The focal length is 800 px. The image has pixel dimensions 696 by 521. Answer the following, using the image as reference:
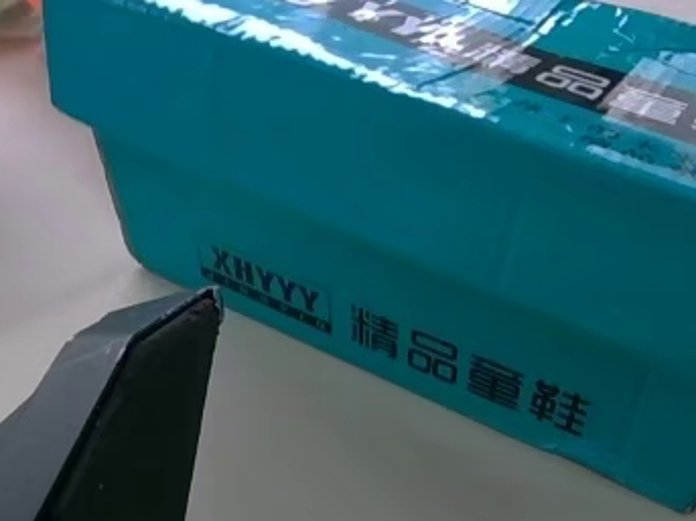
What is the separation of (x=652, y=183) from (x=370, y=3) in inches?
3.89

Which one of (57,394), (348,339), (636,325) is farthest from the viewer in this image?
(348,339)

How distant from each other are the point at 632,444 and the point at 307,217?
0.10m

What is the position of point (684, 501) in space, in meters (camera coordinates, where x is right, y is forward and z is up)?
(0.083, 0.189, -0.059)

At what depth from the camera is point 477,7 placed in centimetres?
21.9

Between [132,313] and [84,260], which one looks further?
[84,260]

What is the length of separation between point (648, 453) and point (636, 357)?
0.03m

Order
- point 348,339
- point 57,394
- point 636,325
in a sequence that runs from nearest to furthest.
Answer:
point 57,394, point 636,325, point 348,339

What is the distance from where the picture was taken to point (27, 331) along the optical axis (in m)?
0.25

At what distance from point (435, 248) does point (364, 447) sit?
0.06m

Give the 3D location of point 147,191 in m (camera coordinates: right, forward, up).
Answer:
(-0.057, 0.237, 0.020)

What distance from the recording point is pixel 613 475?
7.77 inches

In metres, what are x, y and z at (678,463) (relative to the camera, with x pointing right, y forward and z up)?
(0.079, 0.183, -0.048)

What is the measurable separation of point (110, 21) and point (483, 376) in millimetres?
128

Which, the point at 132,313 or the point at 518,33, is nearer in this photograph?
the point at 132,313

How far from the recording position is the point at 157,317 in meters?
0.09

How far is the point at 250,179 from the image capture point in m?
0.20

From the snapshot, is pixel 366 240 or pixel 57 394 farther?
pixel 366 240

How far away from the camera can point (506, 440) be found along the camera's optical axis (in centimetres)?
21.2

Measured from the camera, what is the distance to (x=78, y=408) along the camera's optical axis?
71 mm

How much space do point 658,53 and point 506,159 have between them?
0.07 m

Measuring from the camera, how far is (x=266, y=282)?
0.23 m

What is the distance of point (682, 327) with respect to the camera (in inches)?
6.24
